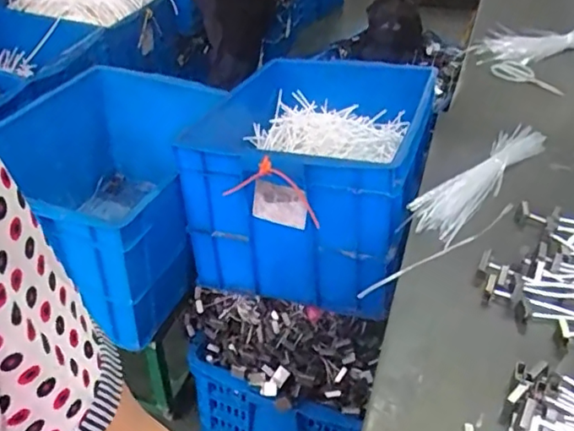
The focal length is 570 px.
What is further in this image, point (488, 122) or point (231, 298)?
point (488, 122)

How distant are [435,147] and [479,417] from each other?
80.4 centimetres

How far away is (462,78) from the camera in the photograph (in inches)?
63.52

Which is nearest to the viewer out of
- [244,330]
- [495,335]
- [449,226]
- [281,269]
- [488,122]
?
[495,335]

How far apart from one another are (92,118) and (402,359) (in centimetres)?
117.0

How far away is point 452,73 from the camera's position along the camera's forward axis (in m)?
1.699

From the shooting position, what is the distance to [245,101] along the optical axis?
143.5 cm

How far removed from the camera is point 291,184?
3.202ft

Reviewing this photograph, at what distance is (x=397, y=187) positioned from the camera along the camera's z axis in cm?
94.3

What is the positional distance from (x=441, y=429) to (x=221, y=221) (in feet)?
1.909

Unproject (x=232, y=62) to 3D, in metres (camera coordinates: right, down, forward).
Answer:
(-0.204, -0.576, 2.149)

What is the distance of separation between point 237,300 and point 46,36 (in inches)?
48.99

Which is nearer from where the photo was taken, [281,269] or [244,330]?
[281,269]

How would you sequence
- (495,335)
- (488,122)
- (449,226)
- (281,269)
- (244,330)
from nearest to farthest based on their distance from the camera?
(495,335)
(449,226)
(281,269)
(244,330)
(488,122)

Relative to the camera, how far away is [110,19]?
6.730 ft

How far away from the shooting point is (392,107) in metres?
1.367

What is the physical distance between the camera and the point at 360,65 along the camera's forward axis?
56.68 inches

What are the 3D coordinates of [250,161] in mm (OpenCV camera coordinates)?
(-62, -91, 967)

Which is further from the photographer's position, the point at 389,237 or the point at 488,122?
the point at 488,122

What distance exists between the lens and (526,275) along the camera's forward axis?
2.665ft

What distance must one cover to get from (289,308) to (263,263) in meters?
0.117

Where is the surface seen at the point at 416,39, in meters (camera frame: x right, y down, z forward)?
(0.410, -0.557, 1.792)

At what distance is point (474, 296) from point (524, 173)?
0.381m
